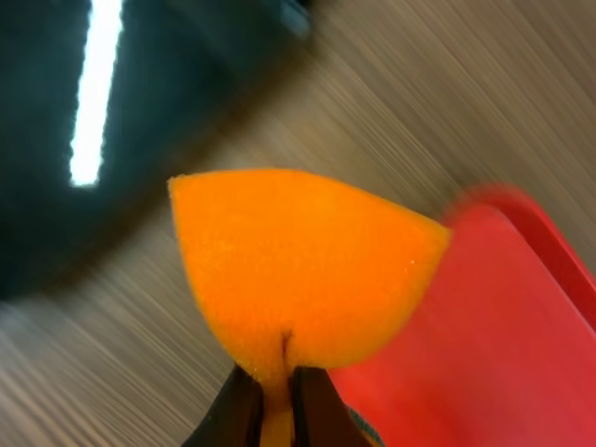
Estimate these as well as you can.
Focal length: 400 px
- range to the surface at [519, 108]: 12.1 inches.
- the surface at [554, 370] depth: 11.6 inches.
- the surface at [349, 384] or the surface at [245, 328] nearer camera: The surface at [245, 328].
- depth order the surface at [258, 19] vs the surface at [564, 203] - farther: The surface at [564, 203].
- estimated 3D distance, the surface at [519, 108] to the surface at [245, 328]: 12.0 inches.
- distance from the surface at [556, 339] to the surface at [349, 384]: 6.5 inches.
